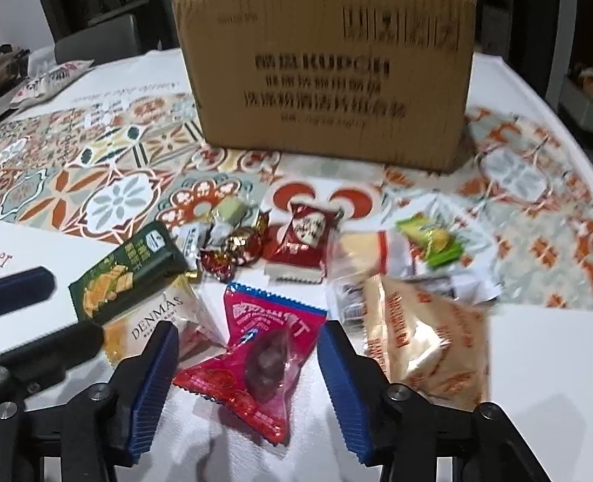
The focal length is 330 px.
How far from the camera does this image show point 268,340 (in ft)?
0.507

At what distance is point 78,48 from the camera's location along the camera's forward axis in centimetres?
74.6

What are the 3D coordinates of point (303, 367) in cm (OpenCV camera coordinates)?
(0.5, 6.7, 16.9)

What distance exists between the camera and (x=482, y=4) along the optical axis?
2311 mm

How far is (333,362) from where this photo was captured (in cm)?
10.5

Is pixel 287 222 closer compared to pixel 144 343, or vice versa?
pixel 144 343

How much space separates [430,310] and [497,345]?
69 mm

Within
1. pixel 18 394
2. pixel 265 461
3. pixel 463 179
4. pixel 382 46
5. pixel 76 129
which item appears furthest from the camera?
pixel 76 129

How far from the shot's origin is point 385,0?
17.2cm

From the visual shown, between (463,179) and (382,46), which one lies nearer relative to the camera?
(382,46)

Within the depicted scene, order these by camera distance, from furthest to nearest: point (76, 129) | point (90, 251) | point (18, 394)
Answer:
point (76, 129), point (90, 251), point (18, 394)

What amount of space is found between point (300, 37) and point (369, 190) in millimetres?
128

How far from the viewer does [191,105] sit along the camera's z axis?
1.323 feet

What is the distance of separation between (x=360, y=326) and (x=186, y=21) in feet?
0.828

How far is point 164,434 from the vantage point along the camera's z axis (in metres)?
0.144

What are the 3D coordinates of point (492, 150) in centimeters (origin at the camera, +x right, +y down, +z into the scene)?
(20.7, -9.1, 29.4)

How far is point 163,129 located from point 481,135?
14.48 inches

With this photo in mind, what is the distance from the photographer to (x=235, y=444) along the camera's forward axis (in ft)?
0.464

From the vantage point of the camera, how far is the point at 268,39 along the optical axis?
214 mm

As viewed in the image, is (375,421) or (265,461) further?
(265,461)

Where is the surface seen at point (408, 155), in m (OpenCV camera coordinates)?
(0.095, -0.070, 0.264)

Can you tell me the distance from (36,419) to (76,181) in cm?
32.6

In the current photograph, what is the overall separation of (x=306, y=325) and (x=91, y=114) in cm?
50.5
